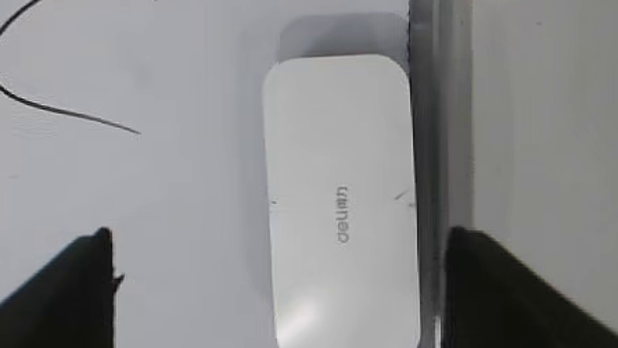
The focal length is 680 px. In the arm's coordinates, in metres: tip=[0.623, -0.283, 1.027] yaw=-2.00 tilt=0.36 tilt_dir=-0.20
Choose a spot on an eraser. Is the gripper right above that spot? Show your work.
Eraser: pixel (338, 210)
Spot straight below the gripper: (302, 164)
Offset right in the picture ≈ 0.015 m
Offset up in the picture ≈ -0.019 m
Picture right, in the arm's axes = (cos(yaw), sin(yaw)) = (cos(-2.00), sin(-2.00)) = (-0.416, -0.909)
Picture up, in the arm's axes = (-sin(yaw), cos(yaw)) = (0.909, -0.416)
Move = offset right × picture right + offset up × picture up = 0.015 × (-0.416, -0.909) + (-0.019) × (0.909, -0.416) = (-0.024, -0.006) m
Target = tip + move = (0.623, -0.283) + (-0.024, -0.006) = (0.599, -0.289) m
Length of the move = √((-0.024)² + (-0.006)²) = 0.025 m
Lined up (within 0.02 m)? 0.025 ≥ 0.02, so no
